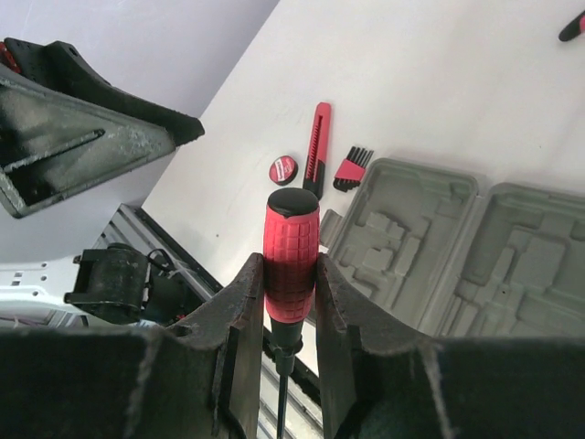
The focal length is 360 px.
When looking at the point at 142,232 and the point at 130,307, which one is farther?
the point at 142,232

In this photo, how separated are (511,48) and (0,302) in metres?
0.650

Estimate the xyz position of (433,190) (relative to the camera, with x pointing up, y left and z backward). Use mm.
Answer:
(30, -147, -378)

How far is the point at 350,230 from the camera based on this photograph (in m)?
0.410

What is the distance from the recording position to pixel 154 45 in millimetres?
647

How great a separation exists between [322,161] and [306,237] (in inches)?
14.05

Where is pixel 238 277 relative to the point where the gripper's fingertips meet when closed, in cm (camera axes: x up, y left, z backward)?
(-0.2, 1.6, 3.6)

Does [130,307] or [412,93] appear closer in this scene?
[130,307]

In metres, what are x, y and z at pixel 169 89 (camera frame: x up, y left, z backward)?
(0.256, 0.248, -0.699)

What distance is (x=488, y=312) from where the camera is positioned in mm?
305

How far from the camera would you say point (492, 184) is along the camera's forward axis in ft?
1.165

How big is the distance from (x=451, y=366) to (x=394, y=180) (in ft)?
1.290

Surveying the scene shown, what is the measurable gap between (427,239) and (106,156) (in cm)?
29.7

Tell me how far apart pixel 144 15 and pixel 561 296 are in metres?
0.719

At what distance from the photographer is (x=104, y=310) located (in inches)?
15.97

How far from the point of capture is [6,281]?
0.403 metres

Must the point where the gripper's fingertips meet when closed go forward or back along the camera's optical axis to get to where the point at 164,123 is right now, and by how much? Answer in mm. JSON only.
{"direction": "forward", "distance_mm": 127}

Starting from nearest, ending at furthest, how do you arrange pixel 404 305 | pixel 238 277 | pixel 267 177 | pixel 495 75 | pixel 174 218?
pixel 238 277, pixel 404 305, pixel 495 75, pixel 267 177, pixel 174 218

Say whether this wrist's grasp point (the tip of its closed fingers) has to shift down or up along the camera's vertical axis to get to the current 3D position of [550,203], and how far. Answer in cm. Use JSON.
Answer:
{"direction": "up", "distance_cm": 3.1}

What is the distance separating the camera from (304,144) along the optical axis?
517mm

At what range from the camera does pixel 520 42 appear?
39.8cm

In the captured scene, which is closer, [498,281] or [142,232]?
[498,281]

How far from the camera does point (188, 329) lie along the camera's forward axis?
74mm

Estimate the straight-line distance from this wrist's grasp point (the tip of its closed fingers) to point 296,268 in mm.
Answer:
16

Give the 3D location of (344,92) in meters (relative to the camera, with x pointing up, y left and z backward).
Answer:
(0.183, -0.071, -0.516)

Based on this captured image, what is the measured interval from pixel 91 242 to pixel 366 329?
0.784 m

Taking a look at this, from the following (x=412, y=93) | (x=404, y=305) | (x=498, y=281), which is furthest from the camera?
(x=412, y=93)
